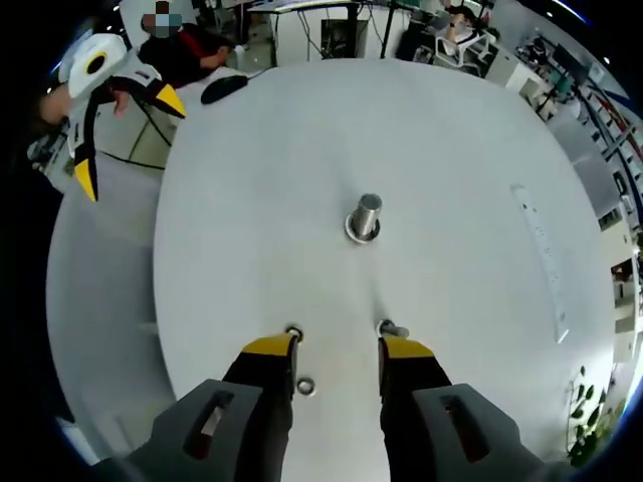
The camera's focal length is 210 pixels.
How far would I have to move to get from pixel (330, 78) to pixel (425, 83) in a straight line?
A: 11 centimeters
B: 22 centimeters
B
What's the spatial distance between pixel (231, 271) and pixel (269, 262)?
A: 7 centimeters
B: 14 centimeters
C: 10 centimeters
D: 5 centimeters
D
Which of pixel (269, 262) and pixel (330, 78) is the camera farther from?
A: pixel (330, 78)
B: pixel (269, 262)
A
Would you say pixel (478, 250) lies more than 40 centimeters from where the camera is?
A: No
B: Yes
A
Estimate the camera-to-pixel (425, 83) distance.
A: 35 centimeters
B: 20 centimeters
A
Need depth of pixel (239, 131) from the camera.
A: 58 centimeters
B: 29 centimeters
B
